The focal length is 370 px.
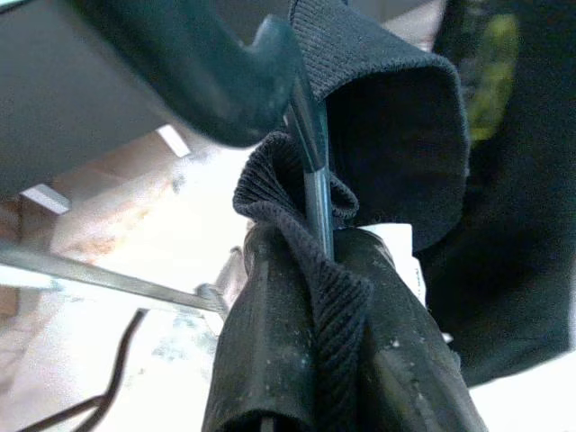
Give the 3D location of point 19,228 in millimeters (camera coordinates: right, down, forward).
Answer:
(-761, 35, 1021)

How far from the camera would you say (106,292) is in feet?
0.941

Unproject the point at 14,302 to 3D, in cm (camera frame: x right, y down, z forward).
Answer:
(-69.4, 21.9, 91.6)

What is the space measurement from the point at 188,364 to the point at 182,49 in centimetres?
82.3

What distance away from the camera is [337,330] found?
5.6cm

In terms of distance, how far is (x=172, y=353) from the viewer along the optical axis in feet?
2.592

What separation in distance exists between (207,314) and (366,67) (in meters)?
0.444

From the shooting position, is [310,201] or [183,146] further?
[183,146]

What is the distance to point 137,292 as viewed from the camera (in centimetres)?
32.8

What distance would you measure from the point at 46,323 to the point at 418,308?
1049 mm

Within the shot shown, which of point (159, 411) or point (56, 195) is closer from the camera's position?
point (159, 411)

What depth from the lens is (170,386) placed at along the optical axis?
758 mm

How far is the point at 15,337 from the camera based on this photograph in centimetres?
87.6

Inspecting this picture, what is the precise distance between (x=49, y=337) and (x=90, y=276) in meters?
0.757

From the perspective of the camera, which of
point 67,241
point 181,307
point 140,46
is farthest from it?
point 67,241

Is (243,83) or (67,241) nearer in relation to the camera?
(243,83)

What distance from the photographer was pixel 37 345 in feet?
2.813

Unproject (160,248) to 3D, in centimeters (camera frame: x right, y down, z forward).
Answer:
(-32.6, 8.3, 91.6)

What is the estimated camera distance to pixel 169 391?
75.3cm

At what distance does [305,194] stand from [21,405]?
103.4 cm

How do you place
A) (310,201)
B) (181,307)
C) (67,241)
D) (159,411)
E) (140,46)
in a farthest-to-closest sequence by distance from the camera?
(67,241) → (159,411) → (181,307) → (310,201) → (140,46)

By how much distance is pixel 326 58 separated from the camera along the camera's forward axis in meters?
0.085
